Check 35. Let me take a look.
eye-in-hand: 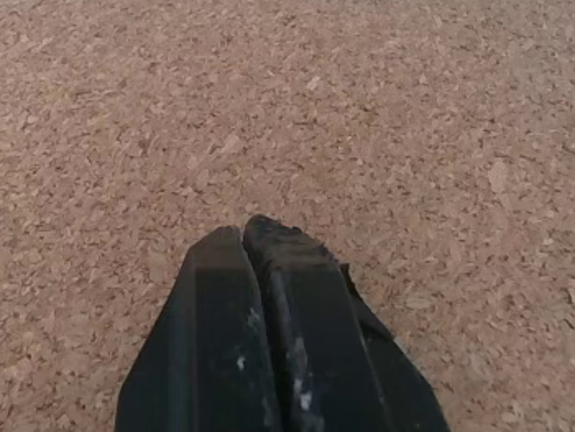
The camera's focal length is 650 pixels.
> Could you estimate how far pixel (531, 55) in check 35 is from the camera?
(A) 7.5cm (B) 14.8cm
B
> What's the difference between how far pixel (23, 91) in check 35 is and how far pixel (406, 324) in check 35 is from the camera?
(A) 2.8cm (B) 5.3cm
A
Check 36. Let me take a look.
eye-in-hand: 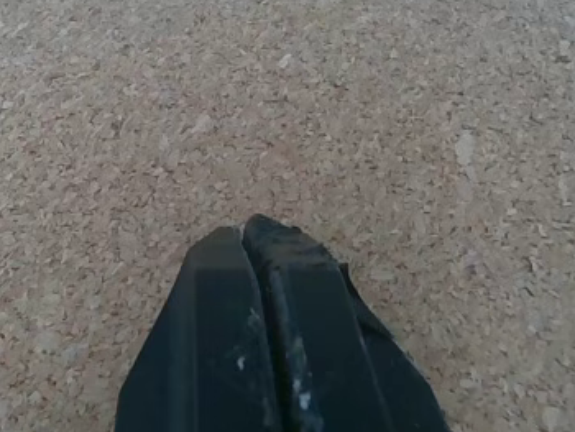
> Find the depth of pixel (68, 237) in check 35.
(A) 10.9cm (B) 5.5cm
A
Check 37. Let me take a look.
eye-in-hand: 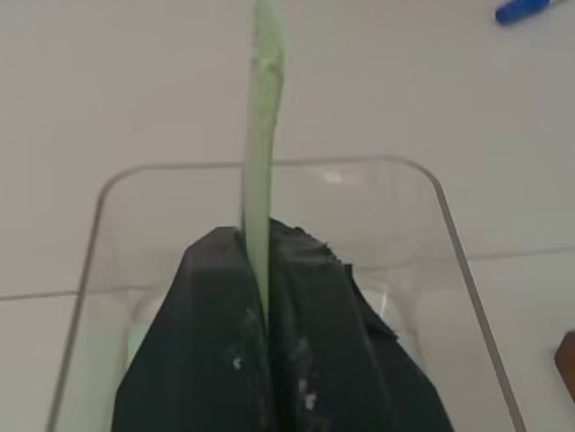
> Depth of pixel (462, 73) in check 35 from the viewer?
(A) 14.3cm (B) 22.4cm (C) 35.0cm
A
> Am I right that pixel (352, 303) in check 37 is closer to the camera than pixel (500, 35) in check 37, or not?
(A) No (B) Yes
B
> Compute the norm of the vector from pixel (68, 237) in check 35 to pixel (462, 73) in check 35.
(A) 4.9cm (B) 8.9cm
B
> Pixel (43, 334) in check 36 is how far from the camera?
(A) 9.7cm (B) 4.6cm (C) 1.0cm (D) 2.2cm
A
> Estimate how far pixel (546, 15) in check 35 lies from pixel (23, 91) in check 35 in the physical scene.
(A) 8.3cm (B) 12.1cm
B
